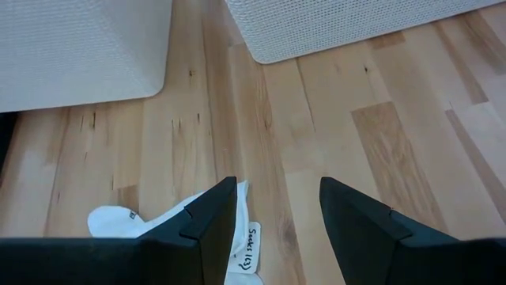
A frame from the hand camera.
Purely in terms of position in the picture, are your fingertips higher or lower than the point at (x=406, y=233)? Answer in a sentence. The fingertips are higher in the picture.
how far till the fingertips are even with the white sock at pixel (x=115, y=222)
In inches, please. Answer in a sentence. The gripper's remaining advance to be level with the white sock at pixel (x=115, y=222) is 6 in.
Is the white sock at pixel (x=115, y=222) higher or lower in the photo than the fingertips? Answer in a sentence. In the photo, the white sock at pixel (x=115, y=222) appears lower than the fingertips.
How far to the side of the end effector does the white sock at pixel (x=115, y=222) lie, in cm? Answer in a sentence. The left-right offset of the white sock at pixel (x=115, y=222) with respect to the end effector is 17 cm left.
